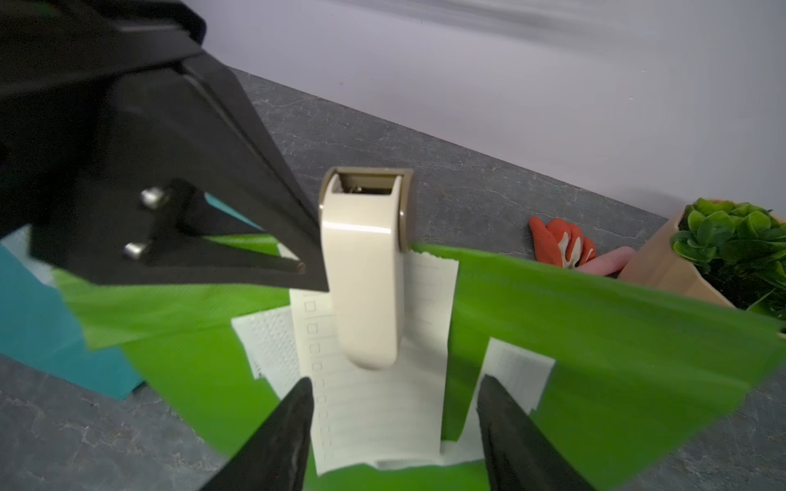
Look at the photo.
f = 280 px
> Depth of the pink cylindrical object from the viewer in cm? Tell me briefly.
Close to 35.6 centimetres.
